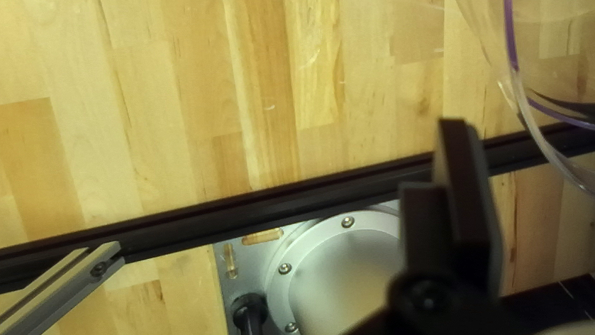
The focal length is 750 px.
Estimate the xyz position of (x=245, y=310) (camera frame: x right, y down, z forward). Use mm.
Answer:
(-37, 103, 548)

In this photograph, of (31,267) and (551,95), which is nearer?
(31,267)

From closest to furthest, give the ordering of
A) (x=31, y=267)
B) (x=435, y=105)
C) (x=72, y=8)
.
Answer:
1. (x=72, y=8)
2. (x=31, y=267)
3. (x=435, y=105)

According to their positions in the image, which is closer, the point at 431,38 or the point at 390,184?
the point at 431,38

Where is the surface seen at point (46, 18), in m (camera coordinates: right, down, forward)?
(-0.136, -0.081, 0.426)

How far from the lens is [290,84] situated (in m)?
0.48

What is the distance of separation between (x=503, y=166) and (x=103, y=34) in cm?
29.1

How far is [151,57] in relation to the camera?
1.479ft

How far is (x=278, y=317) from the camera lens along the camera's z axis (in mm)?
562

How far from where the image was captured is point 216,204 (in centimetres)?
51.0

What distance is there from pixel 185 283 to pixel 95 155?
0.12 metres

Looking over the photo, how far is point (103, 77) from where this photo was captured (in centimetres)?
45.0

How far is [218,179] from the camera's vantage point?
50.2cm

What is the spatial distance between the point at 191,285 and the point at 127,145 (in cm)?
11.9

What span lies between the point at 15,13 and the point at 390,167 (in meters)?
0.26

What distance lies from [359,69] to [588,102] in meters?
0.19

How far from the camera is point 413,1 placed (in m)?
0.47

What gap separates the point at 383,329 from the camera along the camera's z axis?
10.3 cm

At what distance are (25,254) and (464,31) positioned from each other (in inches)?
12.39

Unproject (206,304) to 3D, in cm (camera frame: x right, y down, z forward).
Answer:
(-6.4, 9.8, 54.9)

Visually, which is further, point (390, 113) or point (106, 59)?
point (390, 113)

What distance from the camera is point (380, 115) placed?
51.0 centimetres

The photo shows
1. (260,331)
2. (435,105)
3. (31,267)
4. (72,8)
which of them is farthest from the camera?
(260,331)
